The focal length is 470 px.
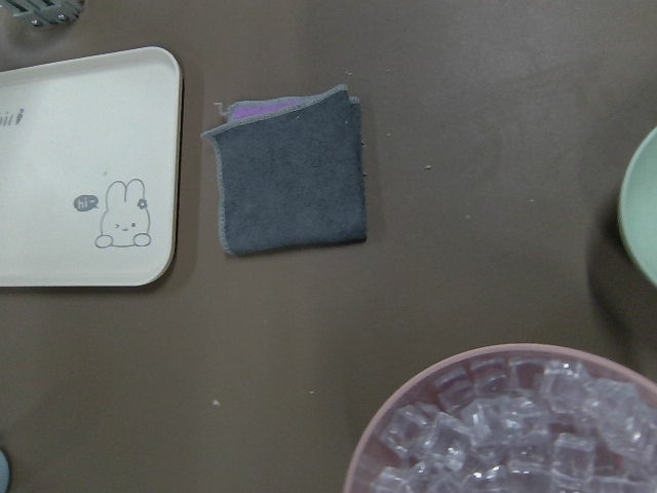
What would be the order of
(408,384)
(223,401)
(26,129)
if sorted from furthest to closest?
1. (26,129)
2. (223,401)
3. (408,384)

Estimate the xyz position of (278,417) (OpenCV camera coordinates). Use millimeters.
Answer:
(-41, 138, 380)

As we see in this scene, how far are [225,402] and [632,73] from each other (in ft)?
1.310

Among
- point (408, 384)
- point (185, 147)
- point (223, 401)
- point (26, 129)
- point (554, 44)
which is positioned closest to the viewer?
point (408, 384)

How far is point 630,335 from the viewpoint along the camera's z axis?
0.321m

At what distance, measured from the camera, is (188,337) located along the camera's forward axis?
41.0 centimetres

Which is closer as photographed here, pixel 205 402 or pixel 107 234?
pixel 205 402

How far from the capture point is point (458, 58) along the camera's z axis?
1.225 feet

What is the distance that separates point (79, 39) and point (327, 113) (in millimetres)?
287

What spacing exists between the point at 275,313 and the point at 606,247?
0.251m

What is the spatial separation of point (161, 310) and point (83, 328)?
0.276ft

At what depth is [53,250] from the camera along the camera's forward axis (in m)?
0.457

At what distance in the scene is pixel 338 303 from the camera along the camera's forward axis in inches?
14.86

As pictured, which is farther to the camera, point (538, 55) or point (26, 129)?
point (26, 129)

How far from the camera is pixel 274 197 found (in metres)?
0.391

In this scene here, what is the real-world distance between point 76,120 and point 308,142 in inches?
9.74

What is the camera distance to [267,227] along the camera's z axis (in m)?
0.387

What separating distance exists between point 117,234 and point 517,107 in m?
0.360

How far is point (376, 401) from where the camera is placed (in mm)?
361

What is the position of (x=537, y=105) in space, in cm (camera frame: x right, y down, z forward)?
(15.5, -10.4, 35.4)

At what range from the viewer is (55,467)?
1.414ft

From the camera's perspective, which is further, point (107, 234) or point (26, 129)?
point (26, 129)

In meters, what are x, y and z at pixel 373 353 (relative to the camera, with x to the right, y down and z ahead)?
(0.033, 0.084, 0.366)
